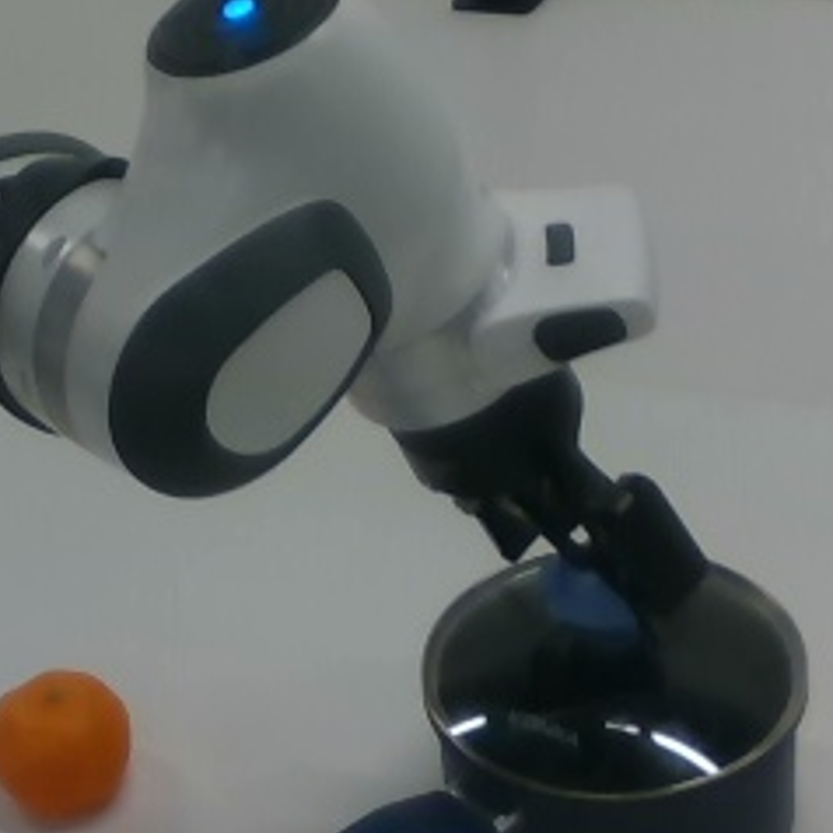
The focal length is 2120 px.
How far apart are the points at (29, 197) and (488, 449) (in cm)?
20.2
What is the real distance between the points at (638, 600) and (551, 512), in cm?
5.1
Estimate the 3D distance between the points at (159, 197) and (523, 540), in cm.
33.3
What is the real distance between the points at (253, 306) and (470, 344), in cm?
11.3
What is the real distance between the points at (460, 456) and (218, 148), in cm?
18.7
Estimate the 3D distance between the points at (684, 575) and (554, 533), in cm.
5.3
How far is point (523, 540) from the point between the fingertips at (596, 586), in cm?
4.4
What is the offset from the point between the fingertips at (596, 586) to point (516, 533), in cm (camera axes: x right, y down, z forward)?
-3.1, -2.2, 2.4
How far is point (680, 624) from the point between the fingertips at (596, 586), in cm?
5.6
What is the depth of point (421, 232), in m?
0.732
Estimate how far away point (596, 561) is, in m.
0.855
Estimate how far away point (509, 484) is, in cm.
82.4
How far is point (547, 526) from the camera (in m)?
0.854
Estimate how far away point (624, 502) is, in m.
0.816
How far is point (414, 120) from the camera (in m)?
0.714
